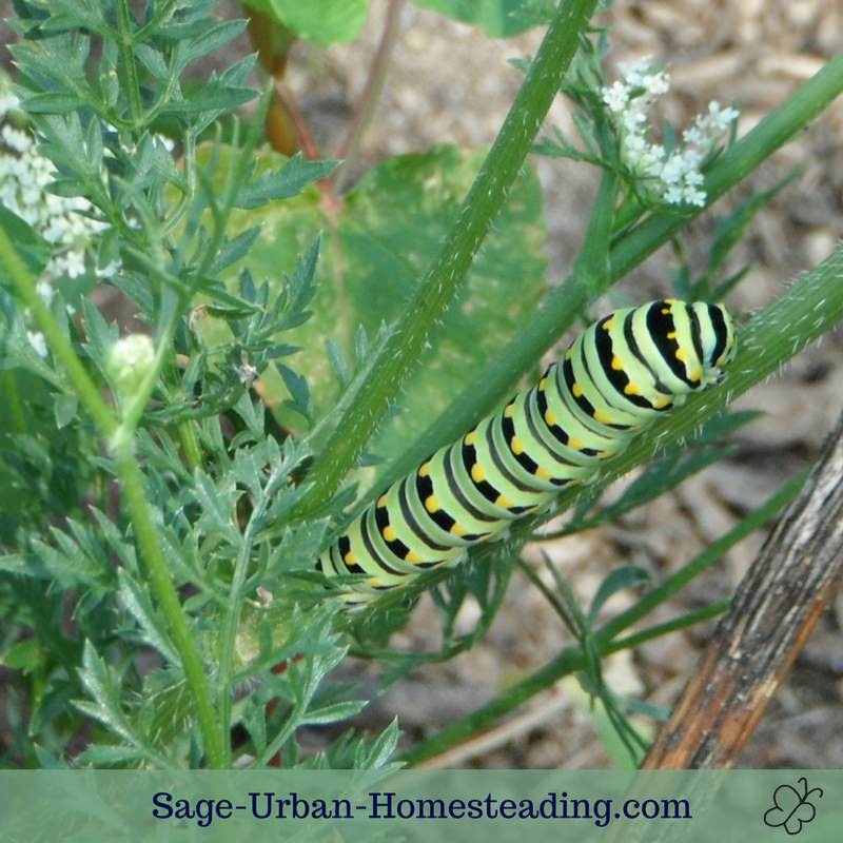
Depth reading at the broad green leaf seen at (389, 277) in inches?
About 11.1 inches from the camera.

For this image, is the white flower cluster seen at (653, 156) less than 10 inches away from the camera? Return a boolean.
True

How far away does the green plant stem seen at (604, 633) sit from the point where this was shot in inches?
It's about 9.6 inches away.

